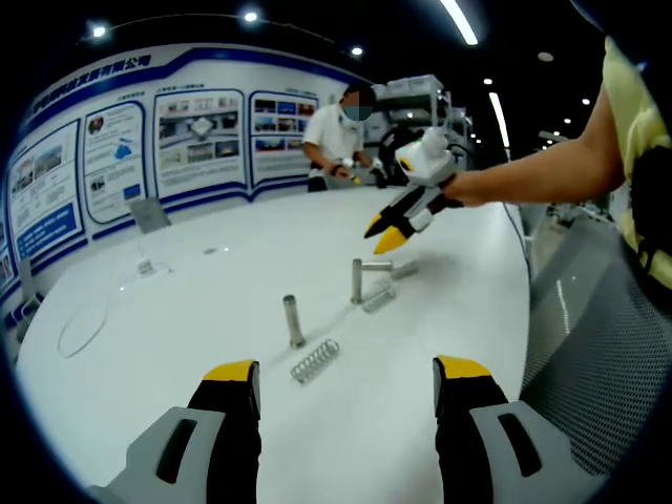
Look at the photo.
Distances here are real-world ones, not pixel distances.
Prompt: How far is it from point <245, 349> over to point <497, 321>?
Response: Measured point to point, point <245, 349> and point <497, 321> are 30.1 cm apart.

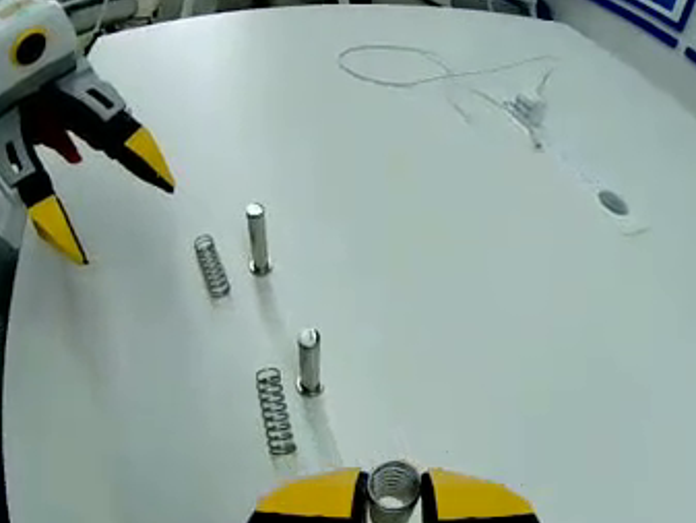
Prompt: How far is it from point <465, 185> over to point <513, 507>?
Response: Measured point to point, point <465, 185> and point <513, 507> are 36.6 cm apart.

